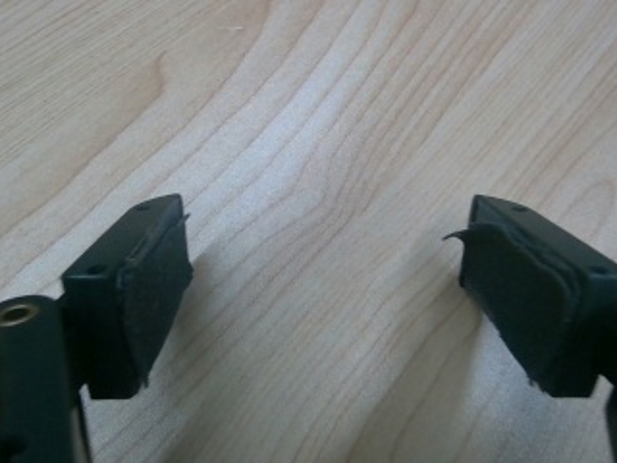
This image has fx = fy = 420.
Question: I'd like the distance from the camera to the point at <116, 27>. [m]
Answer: 0.143m.

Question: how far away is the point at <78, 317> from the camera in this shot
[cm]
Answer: 6.2cm.

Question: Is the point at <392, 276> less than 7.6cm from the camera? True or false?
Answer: False.

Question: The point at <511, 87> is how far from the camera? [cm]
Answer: 13.7cm.

